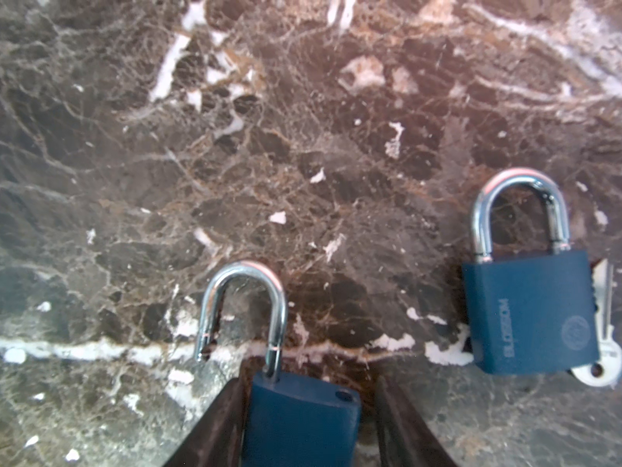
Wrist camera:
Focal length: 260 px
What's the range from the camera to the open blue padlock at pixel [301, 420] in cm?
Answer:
8.0 cm
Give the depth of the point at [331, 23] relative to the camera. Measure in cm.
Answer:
10.0 cm
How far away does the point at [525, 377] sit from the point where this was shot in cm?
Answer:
9.6 cm
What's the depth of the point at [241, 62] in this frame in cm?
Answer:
9.9 cm
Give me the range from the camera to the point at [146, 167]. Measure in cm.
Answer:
9.8 cm
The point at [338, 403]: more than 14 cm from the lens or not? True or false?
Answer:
false
